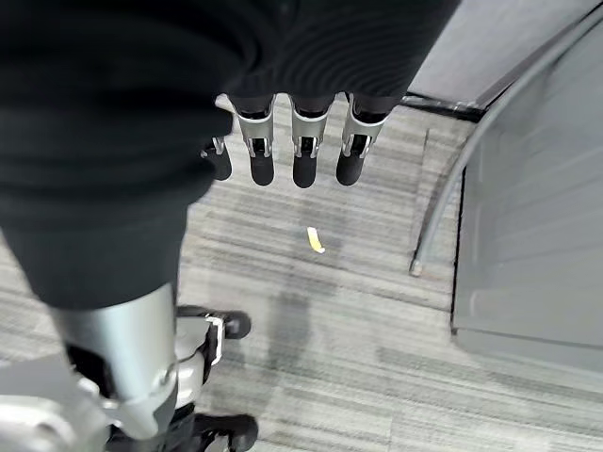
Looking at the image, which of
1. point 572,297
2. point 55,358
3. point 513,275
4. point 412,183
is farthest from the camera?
point 412,183

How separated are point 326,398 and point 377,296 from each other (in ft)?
0.762

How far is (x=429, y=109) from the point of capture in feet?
2.499

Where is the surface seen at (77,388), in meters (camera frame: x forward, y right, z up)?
(0.247, -0.173, -0.123)

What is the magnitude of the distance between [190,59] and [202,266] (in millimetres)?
613

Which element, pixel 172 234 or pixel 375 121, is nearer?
pixel 172 234

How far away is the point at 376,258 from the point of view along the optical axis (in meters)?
0.663

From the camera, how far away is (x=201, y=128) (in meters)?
0.057

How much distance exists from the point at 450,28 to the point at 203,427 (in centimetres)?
85.0

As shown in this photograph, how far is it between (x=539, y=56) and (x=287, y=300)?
0.704m

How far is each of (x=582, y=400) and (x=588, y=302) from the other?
431 millimetres

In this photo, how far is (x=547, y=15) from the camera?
512mm

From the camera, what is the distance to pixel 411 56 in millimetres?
82

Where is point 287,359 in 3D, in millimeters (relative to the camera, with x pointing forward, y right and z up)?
(604, 2, -241)

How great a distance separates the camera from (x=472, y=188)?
2.227ft

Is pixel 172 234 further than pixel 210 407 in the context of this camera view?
No

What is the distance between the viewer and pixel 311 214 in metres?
0.676

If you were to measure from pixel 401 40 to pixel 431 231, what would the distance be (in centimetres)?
62.9

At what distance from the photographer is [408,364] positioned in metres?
0.617

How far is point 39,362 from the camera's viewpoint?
269mm

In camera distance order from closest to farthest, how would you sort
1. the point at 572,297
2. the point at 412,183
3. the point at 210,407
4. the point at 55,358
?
the point at 55,358, the point at 572,297, the point at 210,407, the point at 412,183

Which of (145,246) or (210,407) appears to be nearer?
(145,246)

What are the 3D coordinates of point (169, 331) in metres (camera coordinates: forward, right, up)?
(0.075, -0.029, -0.023)
